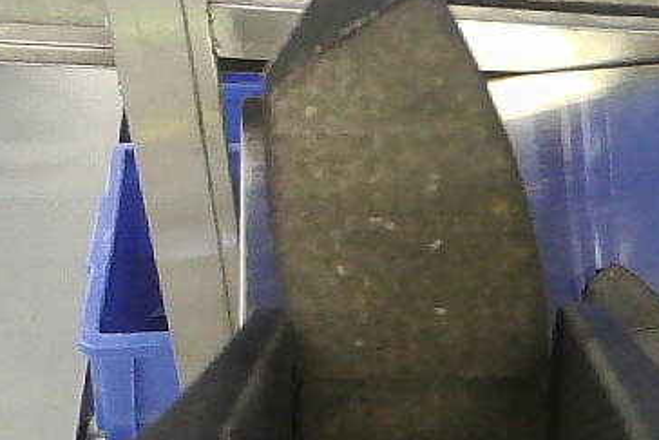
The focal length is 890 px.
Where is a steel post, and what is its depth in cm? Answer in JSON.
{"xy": [162, 55], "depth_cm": 59.4}
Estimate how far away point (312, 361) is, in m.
0.11
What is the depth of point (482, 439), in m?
0.11
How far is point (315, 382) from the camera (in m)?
0.11
